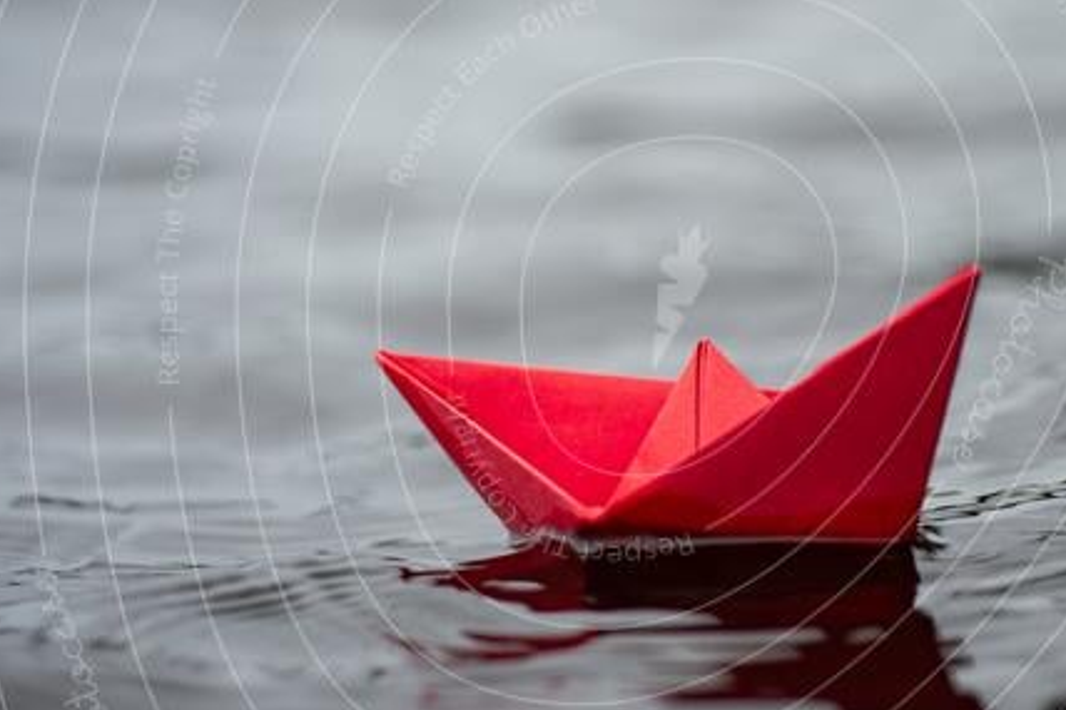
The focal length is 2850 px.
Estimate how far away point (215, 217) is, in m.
1.339
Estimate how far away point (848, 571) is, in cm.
90.3
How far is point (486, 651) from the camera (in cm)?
88.3
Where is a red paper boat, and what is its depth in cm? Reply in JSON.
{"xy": [706, 437], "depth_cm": 92.0}
